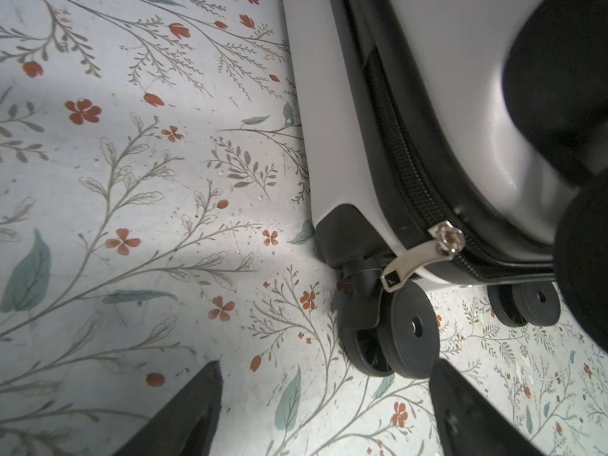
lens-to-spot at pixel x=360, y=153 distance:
140 mm.
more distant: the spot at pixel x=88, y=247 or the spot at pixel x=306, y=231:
The spot at pixel x=306, y=231.
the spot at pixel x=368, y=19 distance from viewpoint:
131 mm.
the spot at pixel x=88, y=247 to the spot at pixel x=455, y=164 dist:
176 mm.
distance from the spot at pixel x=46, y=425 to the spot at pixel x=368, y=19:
225 mm.
